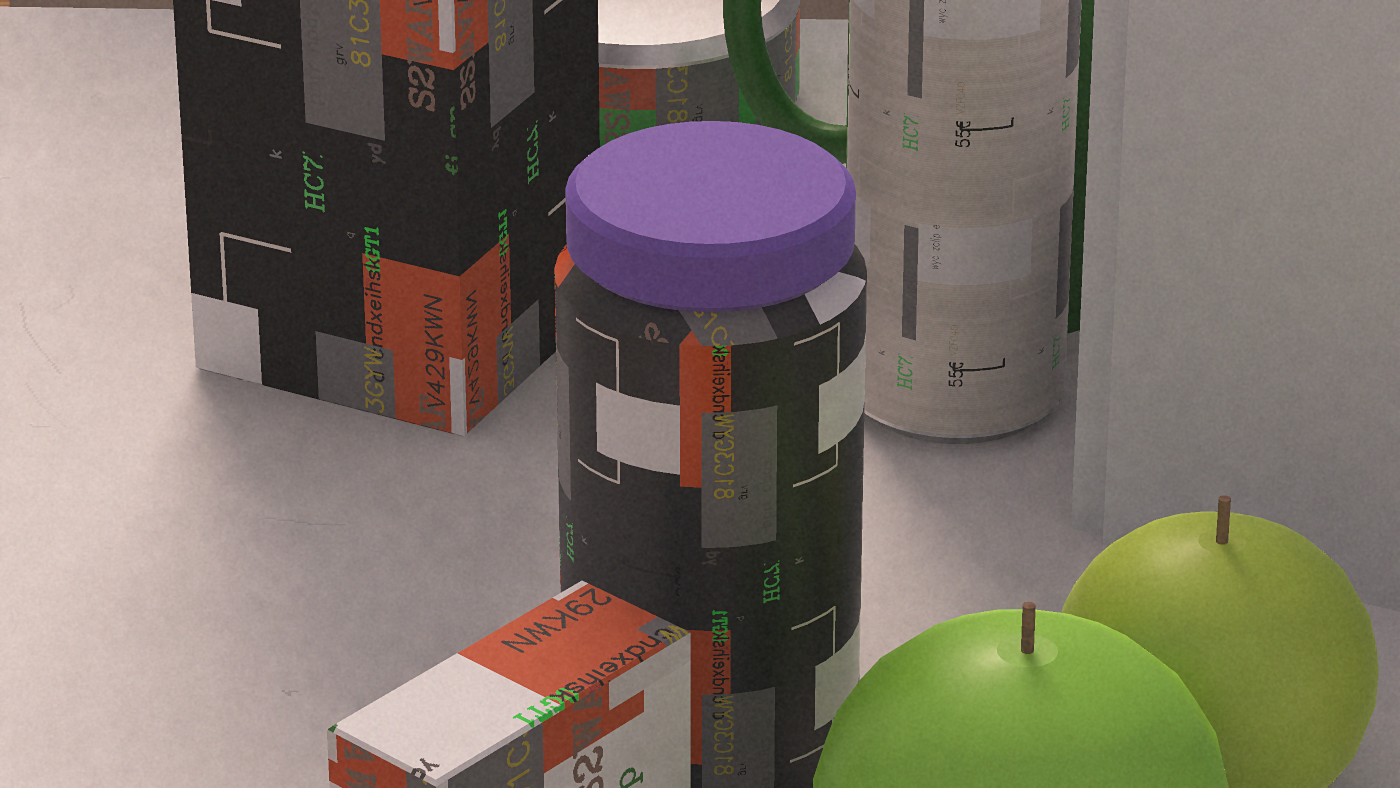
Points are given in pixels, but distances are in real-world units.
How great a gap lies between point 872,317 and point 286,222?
140 millimetres

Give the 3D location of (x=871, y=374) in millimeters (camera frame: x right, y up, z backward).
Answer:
(41, 5, -1109)

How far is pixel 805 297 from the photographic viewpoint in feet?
3.014

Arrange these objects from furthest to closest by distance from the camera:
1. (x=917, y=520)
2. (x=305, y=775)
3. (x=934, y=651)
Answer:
(x=917, y=520) → (x=305, y=775) → (x=934, y=651)

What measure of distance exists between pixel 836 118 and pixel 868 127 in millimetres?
184

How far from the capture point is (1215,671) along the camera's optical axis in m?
0.936

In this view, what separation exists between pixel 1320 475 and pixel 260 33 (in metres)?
0.264

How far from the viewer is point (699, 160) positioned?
3.069 ft

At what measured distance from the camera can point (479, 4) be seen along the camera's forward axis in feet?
3.513

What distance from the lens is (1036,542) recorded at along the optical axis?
1.073 meters

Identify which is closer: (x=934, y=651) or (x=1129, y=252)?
(x=934, y=651)

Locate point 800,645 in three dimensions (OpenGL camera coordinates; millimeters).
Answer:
(20, -51, -952)

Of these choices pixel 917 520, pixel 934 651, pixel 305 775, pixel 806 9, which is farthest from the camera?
pixel 806 9

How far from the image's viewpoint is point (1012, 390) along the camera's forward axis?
1.103 metres

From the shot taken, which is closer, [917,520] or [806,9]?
[917,520]

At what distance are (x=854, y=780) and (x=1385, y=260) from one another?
0.638 ft

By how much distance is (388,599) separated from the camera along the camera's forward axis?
1.052 metres

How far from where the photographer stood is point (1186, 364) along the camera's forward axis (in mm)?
1041

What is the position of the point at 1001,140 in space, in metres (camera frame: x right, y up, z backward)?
(0.069, 0.058, -1.069)

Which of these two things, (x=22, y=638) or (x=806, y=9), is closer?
(x=22, y=638)

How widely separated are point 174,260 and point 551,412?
12.5 centimetres

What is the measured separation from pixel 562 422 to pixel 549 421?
6.97 inches

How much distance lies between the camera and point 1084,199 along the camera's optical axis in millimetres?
1142
